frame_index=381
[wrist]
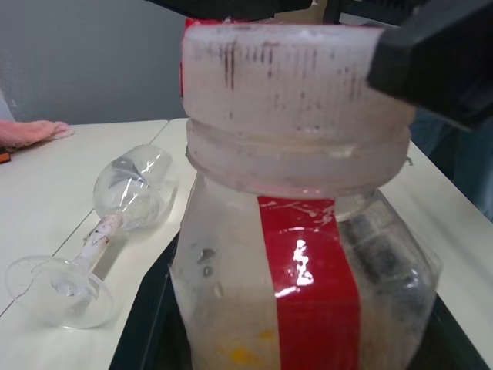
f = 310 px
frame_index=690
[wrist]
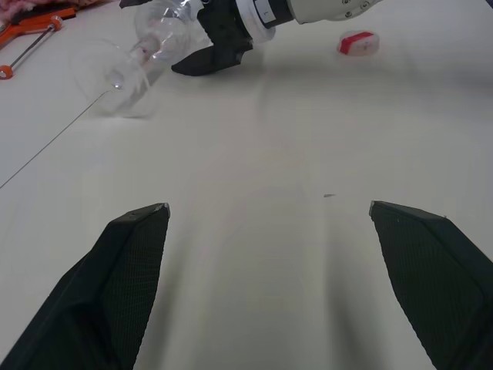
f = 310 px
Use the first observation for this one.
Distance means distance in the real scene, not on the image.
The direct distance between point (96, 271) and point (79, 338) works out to 2.5 inches.
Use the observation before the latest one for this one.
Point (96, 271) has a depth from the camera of 10.1 inches.
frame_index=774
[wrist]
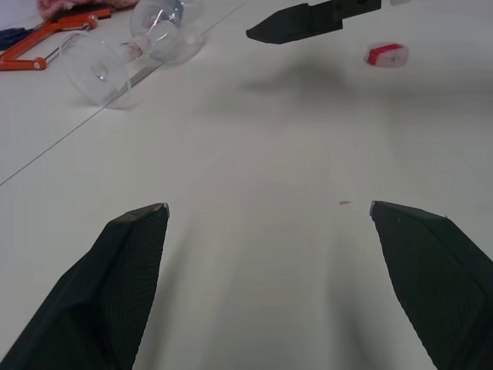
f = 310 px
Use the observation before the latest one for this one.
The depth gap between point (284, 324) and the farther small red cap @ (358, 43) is 6.7 inches.
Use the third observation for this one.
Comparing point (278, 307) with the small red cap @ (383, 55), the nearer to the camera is point (278, 307).
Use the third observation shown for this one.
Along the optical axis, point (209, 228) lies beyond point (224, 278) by 0.9 inches.
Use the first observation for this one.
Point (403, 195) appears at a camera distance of 12.6 inches.
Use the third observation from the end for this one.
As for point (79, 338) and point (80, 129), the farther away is point (80, 129).
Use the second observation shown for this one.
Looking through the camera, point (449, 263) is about 2.6 inches away.
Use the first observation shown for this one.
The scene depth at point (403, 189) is 13.0 inches.
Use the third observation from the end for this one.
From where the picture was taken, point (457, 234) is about 10.4 inches away.
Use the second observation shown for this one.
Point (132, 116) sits 10.5 inches from the camera.
